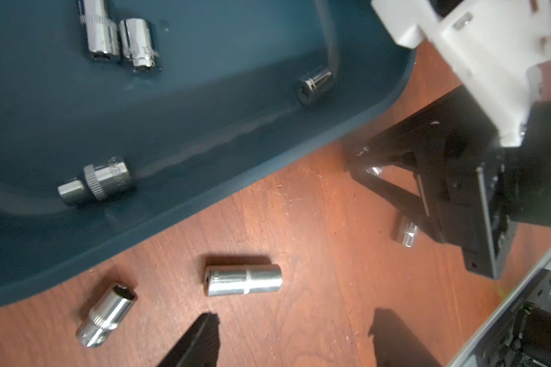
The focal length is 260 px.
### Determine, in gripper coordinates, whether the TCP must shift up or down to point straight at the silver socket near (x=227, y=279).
down

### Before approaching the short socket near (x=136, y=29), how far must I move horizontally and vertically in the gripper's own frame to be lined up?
8.1 centimetres left / 8.7 centimetres up

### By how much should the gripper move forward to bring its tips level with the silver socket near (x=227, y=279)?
5.1 centimetres

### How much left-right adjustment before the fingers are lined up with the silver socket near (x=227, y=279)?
4.4 centimetres left

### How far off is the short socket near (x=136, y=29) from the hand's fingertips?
14.5 centimetres

